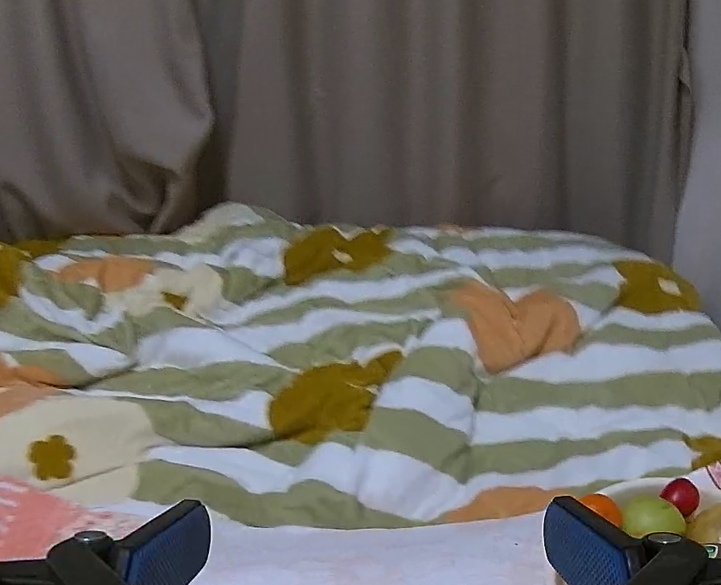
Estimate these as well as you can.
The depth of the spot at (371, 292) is 108.9 cm.
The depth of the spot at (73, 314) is 95.7 cm.
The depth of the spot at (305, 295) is 108.3 cm.
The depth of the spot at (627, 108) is 132.2 cm.
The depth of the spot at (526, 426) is 78.8 cm.
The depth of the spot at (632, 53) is 124.8 cm.
